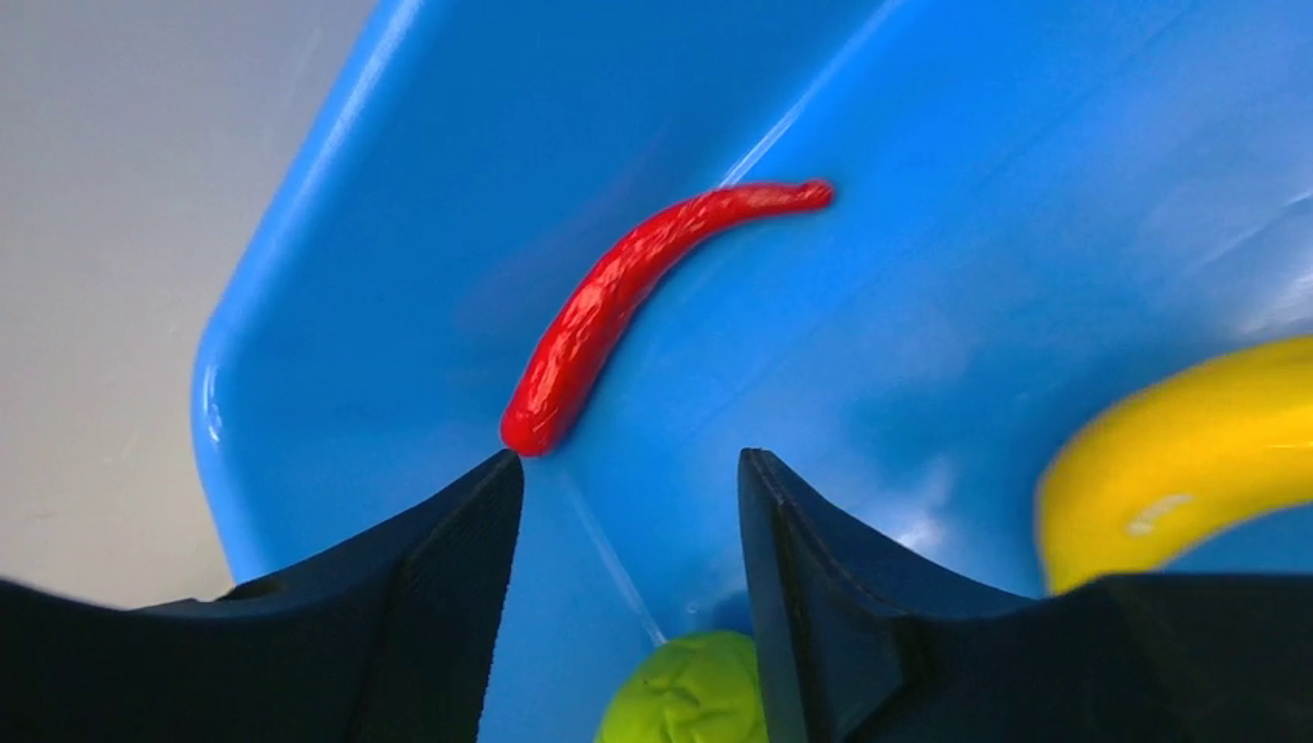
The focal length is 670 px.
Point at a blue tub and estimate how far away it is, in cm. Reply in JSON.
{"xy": [1059, 146], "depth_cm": 18.7}
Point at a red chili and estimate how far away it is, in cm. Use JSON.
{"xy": [581, 336], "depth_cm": 25.8}
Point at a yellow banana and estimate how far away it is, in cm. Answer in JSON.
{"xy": [1188, 463], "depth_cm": 14.3}
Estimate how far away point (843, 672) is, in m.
0.072
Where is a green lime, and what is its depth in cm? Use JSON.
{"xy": [686, 700], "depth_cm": 19.7}
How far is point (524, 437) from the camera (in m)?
0.272
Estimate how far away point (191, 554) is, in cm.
42.5
